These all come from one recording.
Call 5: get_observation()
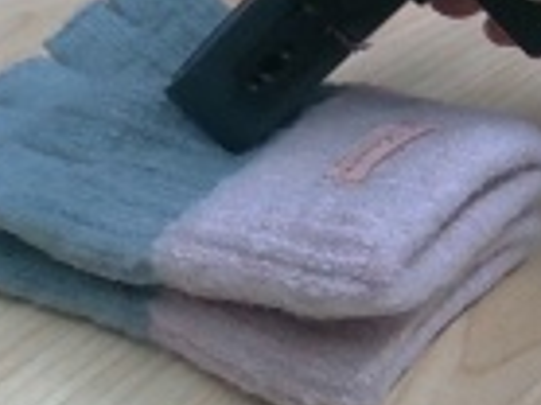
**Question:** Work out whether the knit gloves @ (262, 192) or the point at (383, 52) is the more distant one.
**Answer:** the point at (383, 52)

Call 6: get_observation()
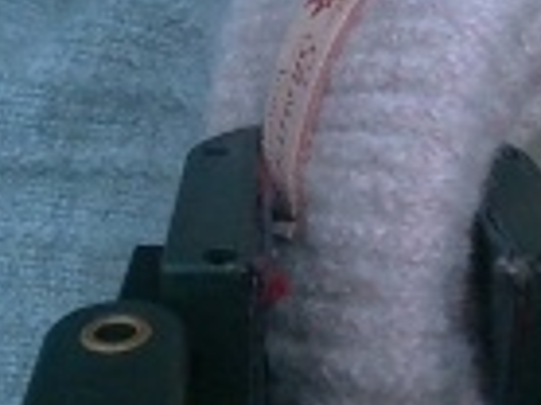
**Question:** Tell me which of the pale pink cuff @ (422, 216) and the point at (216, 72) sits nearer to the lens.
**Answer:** the pale pink cuff @ (422, 216)

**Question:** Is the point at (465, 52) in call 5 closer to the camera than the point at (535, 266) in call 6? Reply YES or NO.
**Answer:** NO

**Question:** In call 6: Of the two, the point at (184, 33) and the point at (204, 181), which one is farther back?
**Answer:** the point at (184, 33)

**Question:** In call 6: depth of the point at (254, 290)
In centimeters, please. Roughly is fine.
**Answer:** 8 centimetres

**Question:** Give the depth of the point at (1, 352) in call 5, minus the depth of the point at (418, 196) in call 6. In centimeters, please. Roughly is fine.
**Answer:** 9 centimetres

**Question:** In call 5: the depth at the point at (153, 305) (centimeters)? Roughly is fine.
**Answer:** 18 centimetres

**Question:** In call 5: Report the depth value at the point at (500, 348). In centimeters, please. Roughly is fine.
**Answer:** 18 centimetres

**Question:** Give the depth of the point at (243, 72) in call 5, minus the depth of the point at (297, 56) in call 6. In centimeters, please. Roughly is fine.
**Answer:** 9 centimetres

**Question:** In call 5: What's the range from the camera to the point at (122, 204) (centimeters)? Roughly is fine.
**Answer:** 18 centimetres

